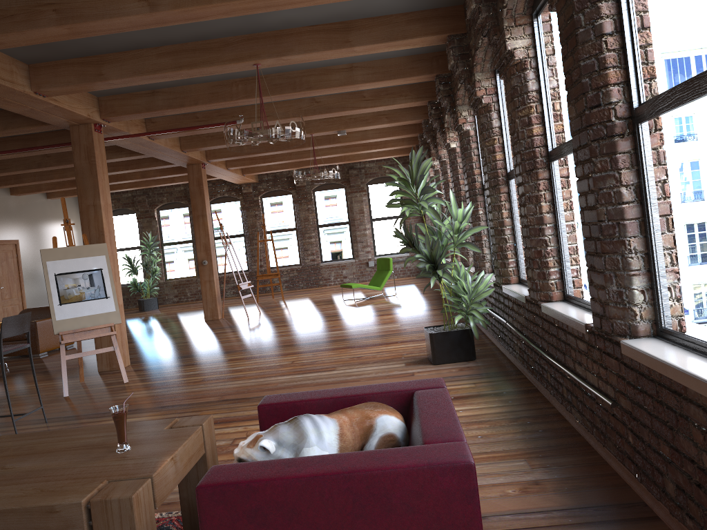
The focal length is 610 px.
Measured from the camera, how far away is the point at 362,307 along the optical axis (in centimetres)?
1121

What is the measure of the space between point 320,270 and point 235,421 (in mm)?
12046

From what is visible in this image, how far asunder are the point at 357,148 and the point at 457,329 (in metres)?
7.91

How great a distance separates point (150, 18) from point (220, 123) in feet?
12.1

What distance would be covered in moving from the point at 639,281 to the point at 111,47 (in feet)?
17.0

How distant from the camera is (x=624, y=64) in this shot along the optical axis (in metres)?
2.79

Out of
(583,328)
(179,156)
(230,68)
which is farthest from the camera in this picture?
(179,156)

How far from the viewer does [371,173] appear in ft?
54.4

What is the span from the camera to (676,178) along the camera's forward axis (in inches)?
97.0

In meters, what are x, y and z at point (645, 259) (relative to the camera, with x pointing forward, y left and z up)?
(2.79, -1.33, -0.11)

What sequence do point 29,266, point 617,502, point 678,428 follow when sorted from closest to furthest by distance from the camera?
1. point 678,428
2. point 617,502
3. point 29,266

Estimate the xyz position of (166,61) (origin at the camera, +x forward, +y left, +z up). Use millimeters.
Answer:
(6023, 1839, 1731)

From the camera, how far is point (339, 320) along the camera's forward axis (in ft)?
32.1

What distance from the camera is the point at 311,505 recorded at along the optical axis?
1.86 meters

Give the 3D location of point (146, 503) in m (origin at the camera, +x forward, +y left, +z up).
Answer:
(2.06, 0.70, -0.90)

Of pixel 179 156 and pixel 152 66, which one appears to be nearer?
pixel 152 66

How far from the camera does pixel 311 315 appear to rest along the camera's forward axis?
1087 cm

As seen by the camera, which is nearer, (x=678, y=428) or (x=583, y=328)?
(x=678, y=428)

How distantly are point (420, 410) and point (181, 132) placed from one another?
24.7ft

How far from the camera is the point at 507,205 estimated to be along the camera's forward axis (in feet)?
18.8

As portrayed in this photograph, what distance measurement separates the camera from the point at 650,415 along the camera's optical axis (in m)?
2.57

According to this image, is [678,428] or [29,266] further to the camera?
[29,266]

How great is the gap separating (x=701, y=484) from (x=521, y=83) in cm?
291
